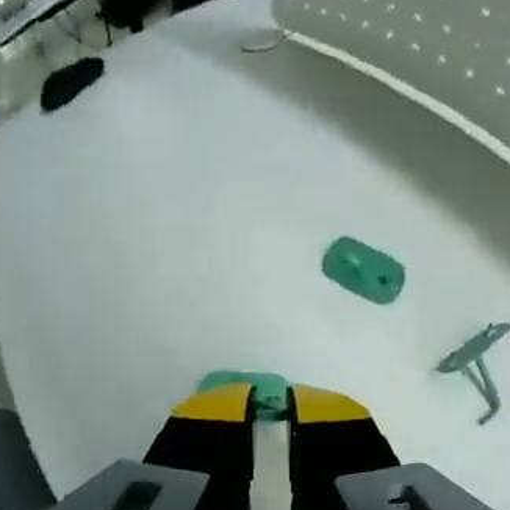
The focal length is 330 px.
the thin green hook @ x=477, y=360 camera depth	13 centimetres
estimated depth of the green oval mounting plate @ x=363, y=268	17 centimetres
